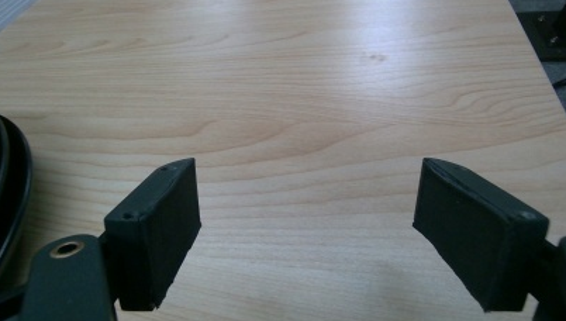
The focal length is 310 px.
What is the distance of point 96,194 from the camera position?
0.577 feet

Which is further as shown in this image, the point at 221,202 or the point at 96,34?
the point at 96,34

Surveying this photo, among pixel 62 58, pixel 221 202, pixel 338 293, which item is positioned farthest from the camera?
pixel 62 58

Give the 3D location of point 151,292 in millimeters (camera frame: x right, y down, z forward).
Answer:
(-30, 30, 70)

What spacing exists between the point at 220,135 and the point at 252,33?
4.32 inches

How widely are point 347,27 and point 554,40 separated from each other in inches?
53.32

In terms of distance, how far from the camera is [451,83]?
186 millimetres

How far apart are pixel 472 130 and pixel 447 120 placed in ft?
0.045

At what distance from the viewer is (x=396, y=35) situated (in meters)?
0.221

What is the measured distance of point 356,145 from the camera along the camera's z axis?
16.9 cm

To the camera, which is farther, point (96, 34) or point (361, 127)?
point (96, 34)

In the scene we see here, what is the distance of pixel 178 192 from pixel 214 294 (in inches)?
2.82

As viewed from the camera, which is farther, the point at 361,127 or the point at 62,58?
the point at 62,58

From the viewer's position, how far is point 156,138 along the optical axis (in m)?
0.195

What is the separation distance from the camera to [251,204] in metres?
0.158

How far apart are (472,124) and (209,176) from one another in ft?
0.485

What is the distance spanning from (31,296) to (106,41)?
289 mm

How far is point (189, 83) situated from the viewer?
0.732 feet

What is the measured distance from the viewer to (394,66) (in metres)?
0.202

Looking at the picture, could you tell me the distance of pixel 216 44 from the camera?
248mm

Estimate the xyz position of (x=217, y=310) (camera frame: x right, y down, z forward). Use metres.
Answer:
(-0.028, 0.064, 0.130)

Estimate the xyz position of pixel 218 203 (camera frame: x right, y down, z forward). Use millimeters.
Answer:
(-34, 23, 161)

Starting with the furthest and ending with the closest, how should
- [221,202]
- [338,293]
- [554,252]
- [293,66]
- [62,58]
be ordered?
[62,58] → [293,66] → [221,202] → [338,293] → [554,252]
